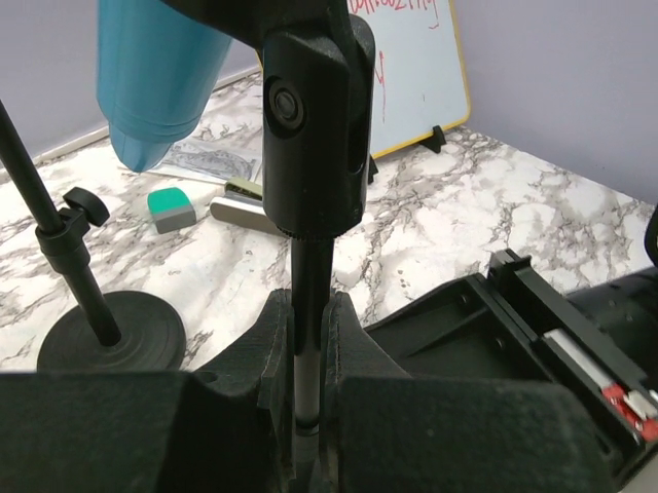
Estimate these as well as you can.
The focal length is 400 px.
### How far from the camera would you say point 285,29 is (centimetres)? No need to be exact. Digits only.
7

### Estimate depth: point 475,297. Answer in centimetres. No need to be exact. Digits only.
20

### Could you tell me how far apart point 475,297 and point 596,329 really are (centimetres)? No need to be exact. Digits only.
5

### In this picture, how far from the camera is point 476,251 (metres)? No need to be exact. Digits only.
0.48

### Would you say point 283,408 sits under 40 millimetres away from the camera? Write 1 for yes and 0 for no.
0

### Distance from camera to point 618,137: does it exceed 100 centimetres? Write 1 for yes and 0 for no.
0

